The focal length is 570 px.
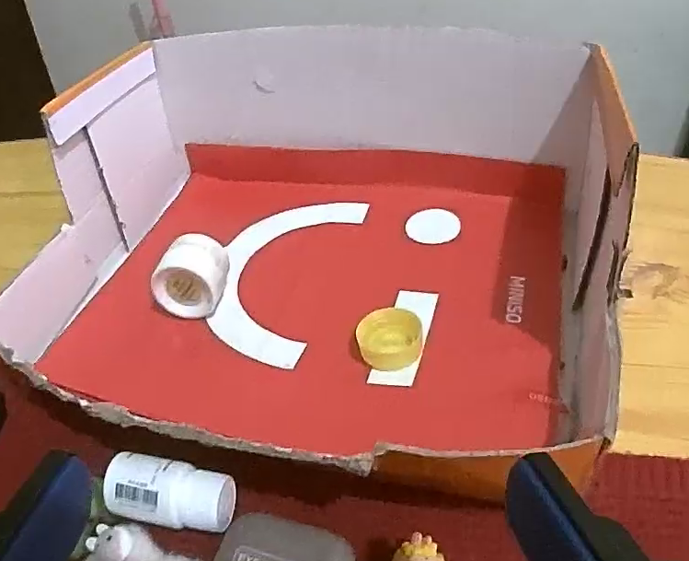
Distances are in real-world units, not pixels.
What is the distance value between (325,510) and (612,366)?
120mm

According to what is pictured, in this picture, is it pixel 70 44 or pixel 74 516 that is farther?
pixel 70 44

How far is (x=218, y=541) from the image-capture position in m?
0.197

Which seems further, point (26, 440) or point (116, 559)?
point (26, 440)

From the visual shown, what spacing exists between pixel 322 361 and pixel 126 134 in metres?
0.190

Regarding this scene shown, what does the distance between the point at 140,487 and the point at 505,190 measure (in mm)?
263

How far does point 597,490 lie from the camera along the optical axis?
0.660ft

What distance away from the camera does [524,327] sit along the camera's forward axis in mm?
267

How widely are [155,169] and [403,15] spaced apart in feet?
3.372

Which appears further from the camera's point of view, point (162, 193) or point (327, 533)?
point (162, 193)

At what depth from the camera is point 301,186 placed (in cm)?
37.2

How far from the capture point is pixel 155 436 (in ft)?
0.777

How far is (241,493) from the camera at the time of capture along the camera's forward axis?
215 mm

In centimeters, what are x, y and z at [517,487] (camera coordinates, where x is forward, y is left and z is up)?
(10.0, -3.4, -3.9)

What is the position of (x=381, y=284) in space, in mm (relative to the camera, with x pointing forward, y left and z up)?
(301, -20, -2)

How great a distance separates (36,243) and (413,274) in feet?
0.898

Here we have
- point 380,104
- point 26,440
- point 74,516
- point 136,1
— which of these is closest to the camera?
point 74,516

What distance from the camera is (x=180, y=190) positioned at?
38.7cm

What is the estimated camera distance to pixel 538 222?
1.048 ft

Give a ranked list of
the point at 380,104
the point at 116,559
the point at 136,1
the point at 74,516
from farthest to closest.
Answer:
1. the point at 136,1
2. the point at 380,104
3. the point at 116,559
4. the point at 74,516

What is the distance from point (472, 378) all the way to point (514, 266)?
7.9cm

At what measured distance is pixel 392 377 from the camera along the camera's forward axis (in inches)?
9.96

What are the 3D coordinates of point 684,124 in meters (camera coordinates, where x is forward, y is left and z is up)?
(1.138, -0.809, 0.379)
